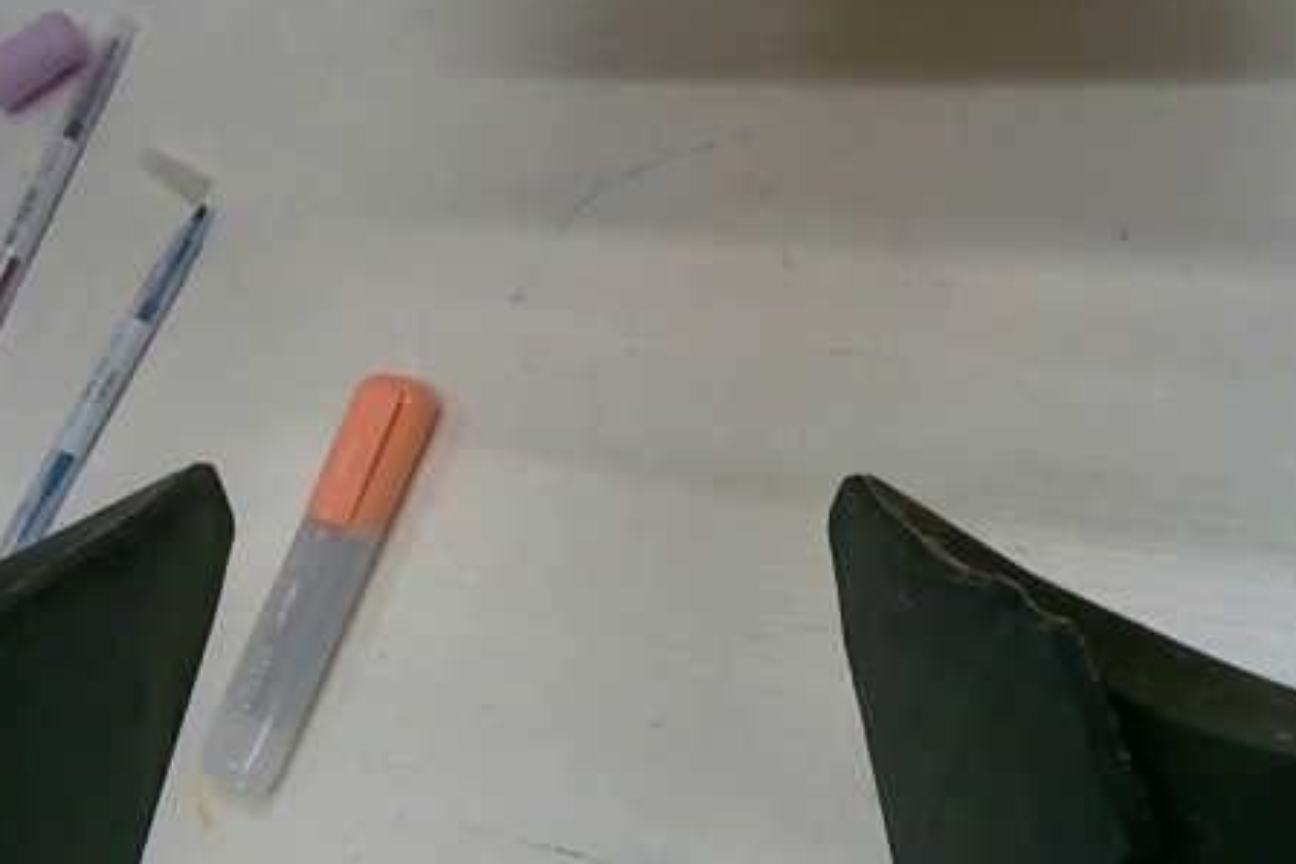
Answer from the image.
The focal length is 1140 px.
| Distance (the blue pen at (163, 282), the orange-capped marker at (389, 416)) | 12 cm |
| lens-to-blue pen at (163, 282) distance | 38 cm |
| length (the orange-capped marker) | 12 cm |
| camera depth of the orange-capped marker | 31 cm |
